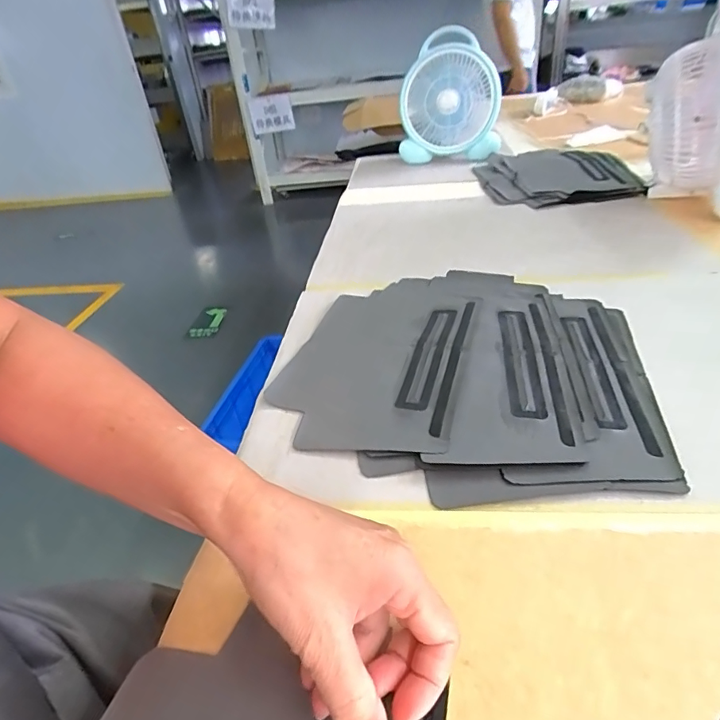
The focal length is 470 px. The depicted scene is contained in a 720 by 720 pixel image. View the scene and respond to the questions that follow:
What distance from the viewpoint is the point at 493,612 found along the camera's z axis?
264 millimetres

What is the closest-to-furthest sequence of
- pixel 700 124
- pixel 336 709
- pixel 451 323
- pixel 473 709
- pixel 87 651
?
pixel 336 709 → pixel 473 709 → pixel 87 651 → pixel 451 323 → pixel 700 124

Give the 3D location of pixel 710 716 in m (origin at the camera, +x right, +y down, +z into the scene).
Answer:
(0.161, 0.164, 0.217)

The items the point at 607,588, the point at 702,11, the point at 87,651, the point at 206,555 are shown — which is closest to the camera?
the point at 607,588

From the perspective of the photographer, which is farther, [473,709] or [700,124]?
[700,124]

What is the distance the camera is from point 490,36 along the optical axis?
7.309 ft

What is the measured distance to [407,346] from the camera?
0.48 meters

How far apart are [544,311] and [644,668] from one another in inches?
14.09

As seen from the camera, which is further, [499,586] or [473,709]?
[499,586]

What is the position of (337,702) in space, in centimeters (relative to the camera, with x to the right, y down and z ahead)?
(-1.0, 14.7, 20.3)

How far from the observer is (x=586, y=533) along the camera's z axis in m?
0.30

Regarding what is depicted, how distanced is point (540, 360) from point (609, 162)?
2.104 ft

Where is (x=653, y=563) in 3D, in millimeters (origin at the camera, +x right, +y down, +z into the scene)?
(173, 120, 278)

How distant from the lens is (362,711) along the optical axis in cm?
20.3

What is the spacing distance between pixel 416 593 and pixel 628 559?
14.7cm

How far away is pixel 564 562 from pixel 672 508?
87 millimetres

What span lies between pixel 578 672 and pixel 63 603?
38.6 centimetres

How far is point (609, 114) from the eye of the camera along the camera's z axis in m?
1.32

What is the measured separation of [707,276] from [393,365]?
394 mm

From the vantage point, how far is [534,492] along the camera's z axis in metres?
0.33

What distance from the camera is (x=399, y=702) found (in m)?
0.22

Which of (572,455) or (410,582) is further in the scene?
(572,455)

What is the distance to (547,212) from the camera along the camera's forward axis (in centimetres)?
77.7
